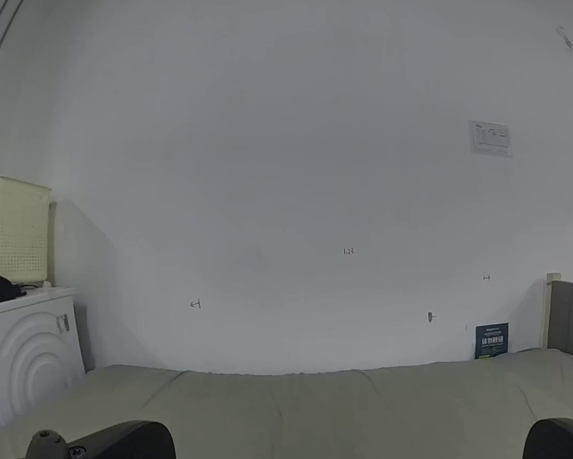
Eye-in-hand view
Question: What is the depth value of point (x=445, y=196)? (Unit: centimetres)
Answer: Roughly 116.9 centimetres from the viewpoint.

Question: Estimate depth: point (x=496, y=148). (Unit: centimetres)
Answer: The camera is 115.7 centimetres from point (x=496, y=148).

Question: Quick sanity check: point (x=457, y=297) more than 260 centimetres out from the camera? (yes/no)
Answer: No

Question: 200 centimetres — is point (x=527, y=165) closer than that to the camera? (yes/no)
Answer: Yes

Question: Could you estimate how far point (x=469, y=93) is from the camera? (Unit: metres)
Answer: 1.189 metres or so.

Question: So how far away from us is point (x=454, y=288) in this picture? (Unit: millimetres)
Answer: The camera is 1135 millimetres from point (x=454, y=288).

